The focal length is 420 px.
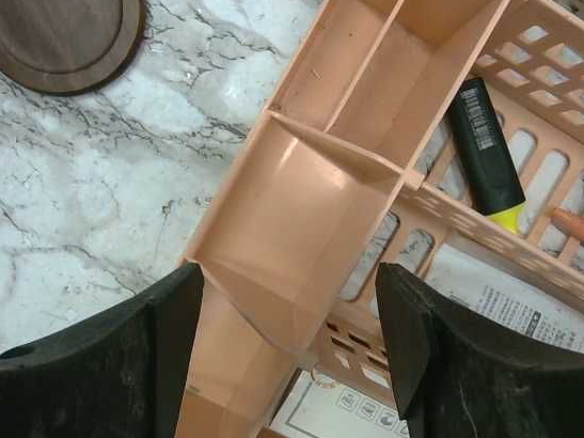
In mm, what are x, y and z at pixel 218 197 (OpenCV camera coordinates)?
(-35, -10, 201)

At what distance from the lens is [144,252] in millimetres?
244

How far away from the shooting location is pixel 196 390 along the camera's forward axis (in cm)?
24.8

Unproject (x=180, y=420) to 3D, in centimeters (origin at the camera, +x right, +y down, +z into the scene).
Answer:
(-5.9, 10.7, 22.5)

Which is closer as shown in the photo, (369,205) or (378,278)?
(378,278)

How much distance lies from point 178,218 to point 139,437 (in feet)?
0.529

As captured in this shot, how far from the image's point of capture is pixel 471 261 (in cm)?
23.7

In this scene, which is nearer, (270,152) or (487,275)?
(270,152)

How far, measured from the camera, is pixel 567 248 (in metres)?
0.245

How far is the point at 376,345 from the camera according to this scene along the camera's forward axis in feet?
0.745

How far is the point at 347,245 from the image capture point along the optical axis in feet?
0.596

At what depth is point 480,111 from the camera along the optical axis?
225 millimetres

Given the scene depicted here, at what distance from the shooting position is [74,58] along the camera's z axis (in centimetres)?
22.7

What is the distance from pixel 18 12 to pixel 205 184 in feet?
0.429

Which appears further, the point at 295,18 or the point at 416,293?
the point at 295,18

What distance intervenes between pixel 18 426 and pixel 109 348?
23 millimetres

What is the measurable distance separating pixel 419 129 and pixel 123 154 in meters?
0.162

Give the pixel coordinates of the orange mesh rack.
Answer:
(317, 185)
